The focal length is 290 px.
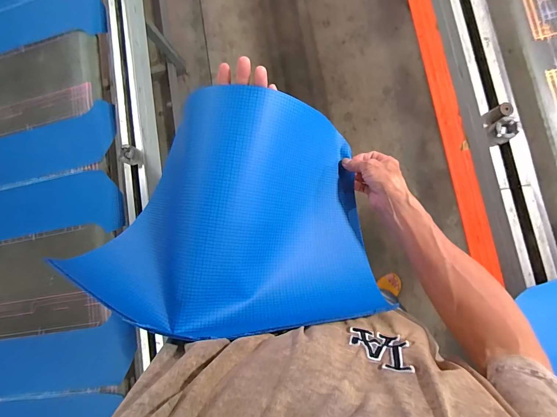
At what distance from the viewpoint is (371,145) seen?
127.4 centimetres

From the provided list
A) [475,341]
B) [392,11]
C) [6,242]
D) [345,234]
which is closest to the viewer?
[475,341]

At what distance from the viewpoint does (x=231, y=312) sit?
0.390 metres

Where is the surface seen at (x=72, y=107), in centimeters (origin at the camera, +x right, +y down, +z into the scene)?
(-48.6, -23.9, 69.1)

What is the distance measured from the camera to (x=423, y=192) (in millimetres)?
1216

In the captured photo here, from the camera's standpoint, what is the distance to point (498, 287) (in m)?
0.333

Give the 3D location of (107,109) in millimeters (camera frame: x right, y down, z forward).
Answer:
(-399, -231, 682)

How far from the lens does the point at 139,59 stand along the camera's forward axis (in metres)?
0.643

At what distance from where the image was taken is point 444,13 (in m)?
0.562

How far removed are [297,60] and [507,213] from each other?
1122mm

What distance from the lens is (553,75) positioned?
524mm

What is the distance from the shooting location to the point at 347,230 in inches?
18.63

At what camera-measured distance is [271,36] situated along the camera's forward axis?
135.8cm

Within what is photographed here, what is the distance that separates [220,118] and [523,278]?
54.2 cm

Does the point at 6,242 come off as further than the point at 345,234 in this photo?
Yes

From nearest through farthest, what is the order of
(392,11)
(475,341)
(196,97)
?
1. (475,341)
2. (196,97)
3. (392,11)

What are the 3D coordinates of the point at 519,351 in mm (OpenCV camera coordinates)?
(246, 146, 299)

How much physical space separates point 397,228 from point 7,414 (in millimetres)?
948

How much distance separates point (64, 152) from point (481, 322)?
85.7 centimetres

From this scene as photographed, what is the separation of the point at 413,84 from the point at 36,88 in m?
1.277

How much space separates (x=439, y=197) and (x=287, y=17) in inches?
41.96

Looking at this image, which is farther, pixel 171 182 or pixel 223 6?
pixel 223 6

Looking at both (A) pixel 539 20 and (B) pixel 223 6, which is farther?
(B) pixel 223 6
